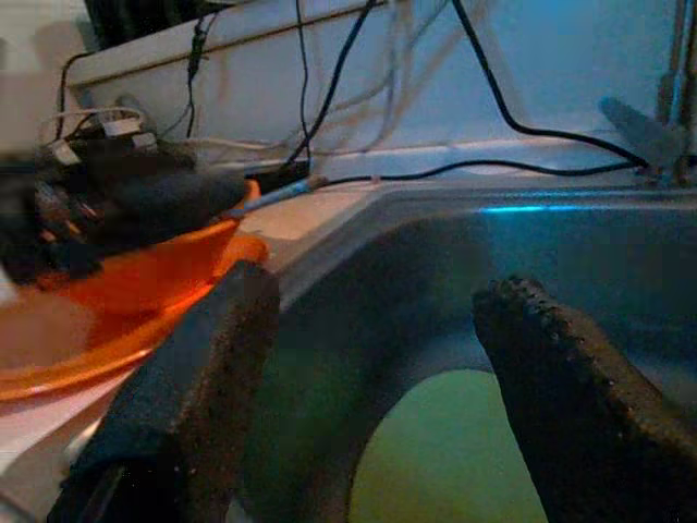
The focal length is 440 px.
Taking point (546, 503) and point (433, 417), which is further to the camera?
point (433, 417)

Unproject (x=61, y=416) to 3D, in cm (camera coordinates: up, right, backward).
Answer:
(-8.7, -15.5, -23.2)

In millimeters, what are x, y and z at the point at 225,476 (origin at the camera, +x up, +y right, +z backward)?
(-34, -19, -67)

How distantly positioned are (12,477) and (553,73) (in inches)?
19.88

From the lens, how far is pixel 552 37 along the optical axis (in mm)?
416

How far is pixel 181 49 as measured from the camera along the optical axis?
0.614 meters

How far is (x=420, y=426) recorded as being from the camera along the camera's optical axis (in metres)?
0.377

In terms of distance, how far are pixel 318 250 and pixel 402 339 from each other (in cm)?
12.3

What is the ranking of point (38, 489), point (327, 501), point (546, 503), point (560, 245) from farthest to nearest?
1. point (560, 245)
2. point (327, 501)
3. point (38, 489)
4. point (546, 503)

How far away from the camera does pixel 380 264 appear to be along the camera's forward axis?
0.408 meters

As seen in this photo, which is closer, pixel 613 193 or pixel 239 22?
pixel 613 193

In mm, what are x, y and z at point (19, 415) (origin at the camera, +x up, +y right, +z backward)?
(-89, -184, -240)

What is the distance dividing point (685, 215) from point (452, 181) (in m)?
0.219

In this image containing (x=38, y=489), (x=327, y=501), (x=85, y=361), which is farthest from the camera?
(x=327, y=501)

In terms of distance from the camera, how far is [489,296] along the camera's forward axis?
0.331ft

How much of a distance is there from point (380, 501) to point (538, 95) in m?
0.402

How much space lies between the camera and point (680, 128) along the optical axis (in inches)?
13.15

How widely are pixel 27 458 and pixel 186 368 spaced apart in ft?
0.680

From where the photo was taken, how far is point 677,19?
0.356 metres

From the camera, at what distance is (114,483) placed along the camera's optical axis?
53mm

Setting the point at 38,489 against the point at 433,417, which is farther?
the point at 433,417

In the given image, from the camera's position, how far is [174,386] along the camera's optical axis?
6.1 centimetres

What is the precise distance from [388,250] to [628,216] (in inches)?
8.13
